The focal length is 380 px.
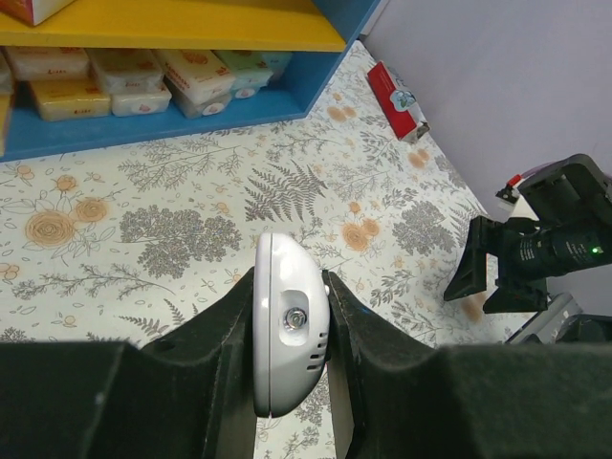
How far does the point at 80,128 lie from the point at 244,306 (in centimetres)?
40.2

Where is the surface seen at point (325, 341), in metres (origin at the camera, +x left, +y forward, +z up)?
(-0.007, 0.096, -0.028)

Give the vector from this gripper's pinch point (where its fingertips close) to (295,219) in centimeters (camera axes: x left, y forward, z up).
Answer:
(0.2, 35.1, 3.6)

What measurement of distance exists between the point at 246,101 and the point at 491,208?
55.9 centimetres

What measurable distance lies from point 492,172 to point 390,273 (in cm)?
41.1

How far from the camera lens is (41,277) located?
1.069 ft

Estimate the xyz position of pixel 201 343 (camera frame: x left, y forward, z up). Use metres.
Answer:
(0.020, 0.076, -0.023)

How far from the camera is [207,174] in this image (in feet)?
1.548

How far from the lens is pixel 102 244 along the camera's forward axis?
1.200ft

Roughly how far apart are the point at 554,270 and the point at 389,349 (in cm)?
45.6

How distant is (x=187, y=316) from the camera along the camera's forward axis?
1.207 ft

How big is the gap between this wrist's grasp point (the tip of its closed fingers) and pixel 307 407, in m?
0.276

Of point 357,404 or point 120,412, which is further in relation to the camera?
point 357,404

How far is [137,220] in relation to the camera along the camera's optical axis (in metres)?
0.396

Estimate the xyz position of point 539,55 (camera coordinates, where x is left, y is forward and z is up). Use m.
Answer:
(-0.436, 0.670, 0.320)

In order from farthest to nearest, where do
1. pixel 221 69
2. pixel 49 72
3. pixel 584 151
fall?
1. pixel 584 151
2. pixel 221 69
3. pixel 49 72

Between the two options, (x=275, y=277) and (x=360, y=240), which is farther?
(x=360, y=240)

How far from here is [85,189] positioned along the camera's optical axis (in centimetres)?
38.6

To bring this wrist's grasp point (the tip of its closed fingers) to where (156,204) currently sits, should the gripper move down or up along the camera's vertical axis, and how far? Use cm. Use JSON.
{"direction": "up", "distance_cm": 5.0}

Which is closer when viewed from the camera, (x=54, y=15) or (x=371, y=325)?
(x=371, y=325)

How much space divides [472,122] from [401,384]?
85.7cm

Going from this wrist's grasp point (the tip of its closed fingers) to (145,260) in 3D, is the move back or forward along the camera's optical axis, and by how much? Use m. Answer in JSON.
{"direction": "forward", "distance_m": 0.228}

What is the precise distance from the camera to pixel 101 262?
1.169 feet

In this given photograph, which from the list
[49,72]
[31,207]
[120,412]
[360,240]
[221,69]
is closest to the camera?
[120,412]

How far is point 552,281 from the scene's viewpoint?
743 mm

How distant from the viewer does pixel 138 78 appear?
414 millimetres

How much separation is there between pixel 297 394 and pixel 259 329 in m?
0.020
